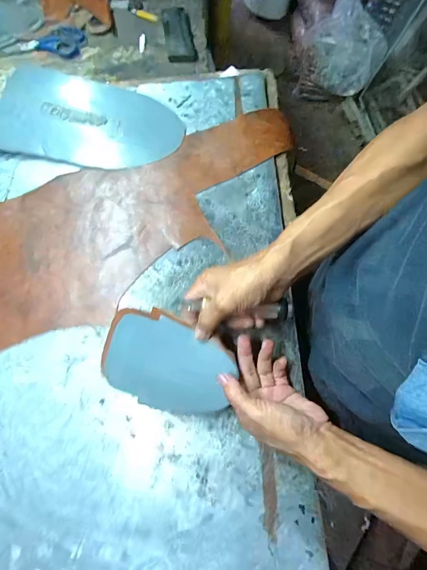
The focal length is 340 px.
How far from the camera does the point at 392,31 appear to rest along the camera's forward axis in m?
1.416

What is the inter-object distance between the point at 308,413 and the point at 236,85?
1.694 feet

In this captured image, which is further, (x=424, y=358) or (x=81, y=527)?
(x=81, y=527)

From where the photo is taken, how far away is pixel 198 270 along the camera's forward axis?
19.10 inches

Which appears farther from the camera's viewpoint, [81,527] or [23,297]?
[23,297]

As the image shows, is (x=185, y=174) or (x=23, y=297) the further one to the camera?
(x=185, y=174)

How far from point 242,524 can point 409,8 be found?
1885mm

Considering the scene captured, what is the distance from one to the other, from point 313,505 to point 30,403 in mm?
353

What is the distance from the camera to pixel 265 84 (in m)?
0.569

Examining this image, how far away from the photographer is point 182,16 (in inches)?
26.13

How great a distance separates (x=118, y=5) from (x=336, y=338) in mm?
787

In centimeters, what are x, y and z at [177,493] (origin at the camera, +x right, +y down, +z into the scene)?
(-4.0, 23.2, 40.7)

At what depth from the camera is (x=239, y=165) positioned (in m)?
0.523

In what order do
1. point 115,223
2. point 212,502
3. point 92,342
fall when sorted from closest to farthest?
1. point 212,502
2. point 92,342
3. point 115,223

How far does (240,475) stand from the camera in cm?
40.8

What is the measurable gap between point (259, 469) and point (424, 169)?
0.368 metres

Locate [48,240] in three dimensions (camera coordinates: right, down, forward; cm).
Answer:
(-23.7, -6.6, 50.5)

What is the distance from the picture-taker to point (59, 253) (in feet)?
1.633

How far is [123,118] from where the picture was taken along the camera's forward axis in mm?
550

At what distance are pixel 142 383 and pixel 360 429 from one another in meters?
0.249

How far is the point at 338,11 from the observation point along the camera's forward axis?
1493 mm

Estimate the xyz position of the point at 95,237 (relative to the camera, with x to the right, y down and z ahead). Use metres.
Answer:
(-0.171, -0.071, 0.505)

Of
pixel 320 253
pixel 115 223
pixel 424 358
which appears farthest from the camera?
pixel 115 223
